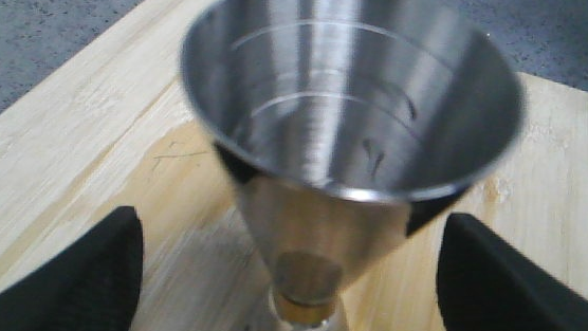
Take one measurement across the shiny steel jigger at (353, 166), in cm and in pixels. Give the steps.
Physical size: about 4.4 cm
Edges: (233, 181), (504, 149)
Size in pixels = sqrt((504 - 233)^2 + (181 - 149)^2) = 273 px
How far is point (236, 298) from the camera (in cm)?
16.4
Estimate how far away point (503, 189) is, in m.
0.210
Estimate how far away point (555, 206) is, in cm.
20.7
